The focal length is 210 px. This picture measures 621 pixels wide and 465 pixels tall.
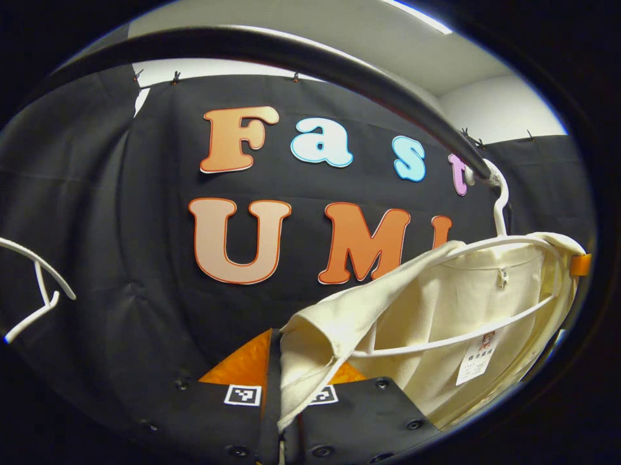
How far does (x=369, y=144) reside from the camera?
692 mm

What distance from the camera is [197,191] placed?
1.828ft

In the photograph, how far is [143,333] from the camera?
46.6cm

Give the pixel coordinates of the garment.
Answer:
[451,310]

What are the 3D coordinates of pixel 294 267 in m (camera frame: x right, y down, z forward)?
(-0.047, 0.121, 0.624)

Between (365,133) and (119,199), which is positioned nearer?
(119,199)

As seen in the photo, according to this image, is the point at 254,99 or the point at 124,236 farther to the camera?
the point at 254,99

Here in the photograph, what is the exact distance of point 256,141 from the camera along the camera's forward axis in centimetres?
60.1

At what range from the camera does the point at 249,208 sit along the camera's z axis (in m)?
0.57

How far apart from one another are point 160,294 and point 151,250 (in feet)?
0.59

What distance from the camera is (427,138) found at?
0.75m

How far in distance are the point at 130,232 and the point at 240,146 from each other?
48.8 centimetres

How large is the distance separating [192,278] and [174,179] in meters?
0.38

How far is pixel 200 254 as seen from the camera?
561 mm

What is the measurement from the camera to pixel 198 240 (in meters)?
0.56

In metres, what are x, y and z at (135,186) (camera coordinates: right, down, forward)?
(-0.573, -0.183, 0.489)

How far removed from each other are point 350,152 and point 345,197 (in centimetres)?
19.4
